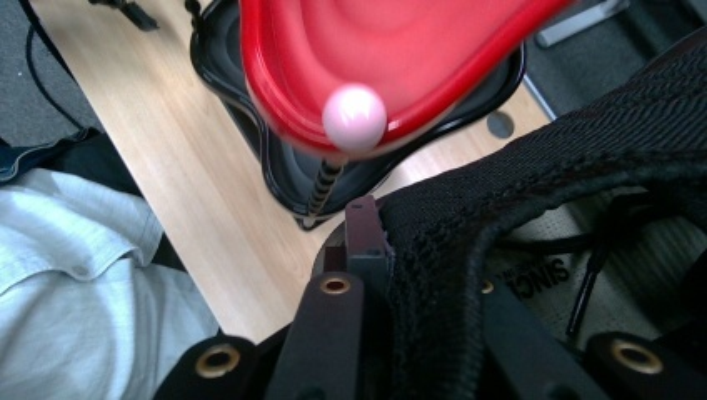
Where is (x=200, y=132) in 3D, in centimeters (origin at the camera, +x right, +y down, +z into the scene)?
(-21.1, -9.3, 50.1)

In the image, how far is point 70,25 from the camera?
0.499 metres

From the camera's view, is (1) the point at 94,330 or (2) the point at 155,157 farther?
(2) the point at 155,157

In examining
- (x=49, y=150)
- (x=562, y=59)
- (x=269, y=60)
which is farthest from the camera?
(x=562, y=59)

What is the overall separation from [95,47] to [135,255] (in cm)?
29.8

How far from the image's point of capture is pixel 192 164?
49.0 centimetres

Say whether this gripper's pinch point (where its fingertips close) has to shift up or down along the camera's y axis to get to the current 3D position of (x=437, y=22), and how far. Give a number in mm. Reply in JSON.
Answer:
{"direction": "up", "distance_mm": 103}

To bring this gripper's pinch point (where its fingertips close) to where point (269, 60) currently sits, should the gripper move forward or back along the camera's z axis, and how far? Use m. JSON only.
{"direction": "forward", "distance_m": 0.094}

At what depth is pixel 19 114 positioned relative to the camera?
3.291 feet

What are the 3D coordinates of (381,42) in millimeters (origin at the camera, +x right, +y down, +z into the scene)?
(16, -89, 206)

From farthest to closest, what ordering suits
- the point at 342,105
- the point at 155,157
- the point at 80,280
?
the point at 155,157
the point at 80,280
the point at 342,105

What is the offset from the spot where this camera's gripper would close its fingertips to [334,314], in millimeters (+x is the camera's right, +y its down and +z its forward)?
(-12, 14, -48)

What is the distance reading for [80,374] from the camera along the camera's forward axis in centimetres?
39.3

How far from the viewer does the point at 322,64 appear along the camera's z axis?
8.37 inches

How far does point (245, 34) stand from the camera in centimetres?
20.9

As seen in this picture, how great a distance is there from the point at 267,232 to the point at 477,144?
1.157 ft

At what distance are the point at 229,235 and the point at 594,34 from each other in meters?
1.849

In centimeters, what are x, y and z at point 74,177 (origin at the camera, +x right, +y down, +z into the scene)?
(-39.2, -3.1, 50.5)

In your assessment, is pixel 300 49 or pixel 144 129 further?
pixel 144 129

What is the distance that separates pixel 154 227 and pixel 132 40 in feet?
0.876

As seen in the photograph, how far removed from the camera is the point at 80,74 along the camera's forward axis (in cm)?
48.7

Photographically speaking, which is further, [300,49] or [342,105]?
[300,49]

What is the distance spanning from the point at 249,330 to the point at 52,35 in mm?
481

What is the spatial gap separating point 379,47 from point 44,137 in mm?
1187

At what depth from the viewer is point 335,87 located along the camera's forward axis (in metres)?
0.211

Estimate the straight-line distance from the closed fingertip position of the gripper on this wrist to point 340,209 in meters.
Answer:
0.289

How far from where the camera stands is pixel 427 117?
0.628 ft
